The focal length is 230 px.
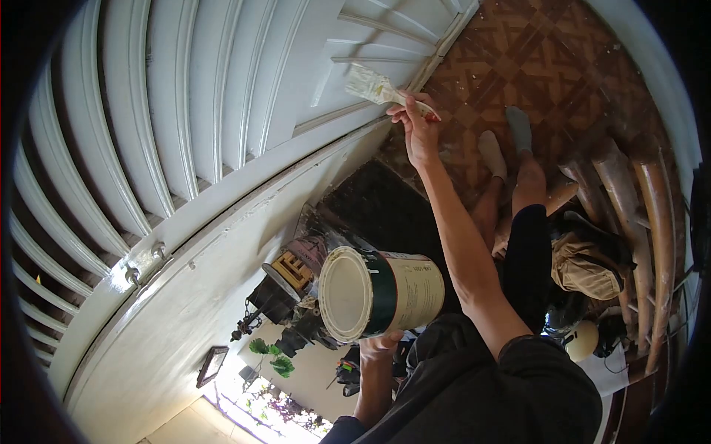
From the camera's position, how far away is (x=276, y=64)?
0.709 ft

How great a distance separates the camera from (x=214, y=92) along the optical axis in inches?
6.79

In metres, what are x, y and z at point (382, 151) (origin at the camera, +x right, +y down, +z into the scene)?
(0.121, -0.376, 1.198)

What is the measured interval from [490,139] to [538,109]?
0.276 m

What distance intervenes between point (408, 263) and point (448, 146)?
0.900 meters

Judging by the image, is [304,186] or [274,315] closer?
[304,186]

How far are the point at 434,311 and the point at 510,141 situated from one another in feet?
2.868

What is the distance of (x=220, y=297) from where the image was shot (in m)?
0.606

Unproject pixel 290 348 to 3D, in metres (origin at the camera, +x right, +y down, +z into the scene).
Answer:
(-0.563, 1.030, 1.563)

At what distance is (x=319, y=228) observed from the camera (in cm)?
81.4

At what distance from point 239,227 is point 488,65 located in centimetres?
104.9

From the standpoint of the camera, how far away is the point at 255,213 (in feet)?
1.586

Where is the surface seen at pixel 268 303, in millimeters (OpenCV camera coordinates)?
(-328, 297, 728)

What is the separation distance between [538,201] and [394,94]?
397 millimetres

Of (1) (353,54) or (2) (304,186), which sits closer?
(1) (353,54)

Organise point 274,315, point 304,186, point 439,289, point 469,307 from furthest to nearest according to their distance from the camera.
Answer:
point 274,315 → point 304,186 → point 469,307 → point 439,289

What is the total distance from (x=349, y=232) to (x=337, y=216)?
9.9 centimetres

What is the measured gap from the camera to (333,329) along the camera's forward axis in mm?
252

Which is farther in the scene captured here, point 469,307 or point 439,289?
point 469,307

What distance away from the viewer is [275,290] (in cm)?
74.1

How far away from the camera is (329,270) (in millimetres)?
285

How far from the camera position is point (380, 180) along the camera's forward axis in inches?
44.32

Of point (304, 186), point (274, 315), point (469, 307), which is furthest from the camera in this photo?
point (274, 315)
